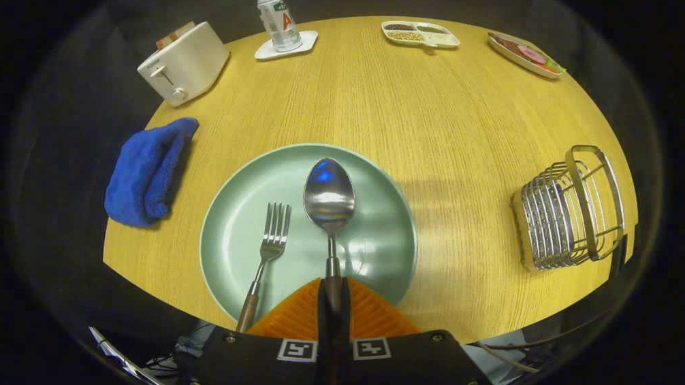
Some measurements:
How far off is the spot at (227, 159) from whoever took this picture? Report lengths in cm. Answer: 25.9 cm.
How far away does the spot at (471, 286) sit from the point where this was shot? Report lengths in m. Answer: 0.153 m.
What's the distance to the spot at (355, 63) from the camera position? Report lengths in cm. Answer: 32.3 cm.
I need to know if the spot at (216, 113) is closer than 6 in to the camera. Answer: Nope.
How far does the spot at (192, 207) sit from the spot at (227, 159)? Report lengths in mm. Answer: 87 mm.
